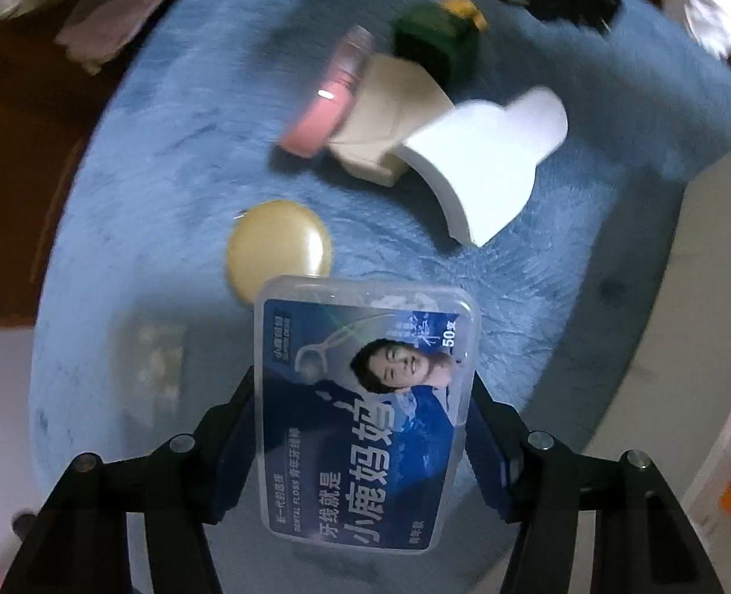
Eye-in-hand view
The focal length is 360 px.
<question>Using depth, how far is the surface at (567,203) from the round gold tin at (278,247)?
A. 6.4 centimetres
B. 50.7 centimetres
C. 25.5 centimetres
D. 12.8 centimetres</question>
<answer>D. 12.8 centimetres</answer>
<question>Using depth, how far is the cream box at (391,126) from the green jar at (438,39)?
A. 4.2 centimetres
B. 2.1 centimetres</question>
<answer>A. 4.2 centimetres</answer>
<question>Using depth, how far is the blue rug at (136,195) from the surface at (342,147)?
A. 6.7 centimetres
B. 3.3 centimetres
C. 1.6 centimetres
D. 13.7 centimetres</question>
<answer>D. 13.7 centimetres</answer>
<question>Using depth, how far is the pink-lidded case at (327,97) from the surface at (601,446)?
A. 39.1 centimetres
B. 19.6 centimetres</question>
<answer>B. 19.6 centimetres</answer>
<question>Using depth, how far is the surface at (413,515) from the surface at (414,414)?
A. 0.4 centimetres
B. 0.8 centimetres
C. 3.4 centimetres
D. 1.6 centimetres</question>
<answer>C. 3.4 centimetres</answer>
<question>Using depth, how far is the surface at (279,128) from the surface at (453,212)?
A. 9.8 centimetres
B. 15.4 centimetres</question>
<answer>A. 9.8 centimetres</answer>
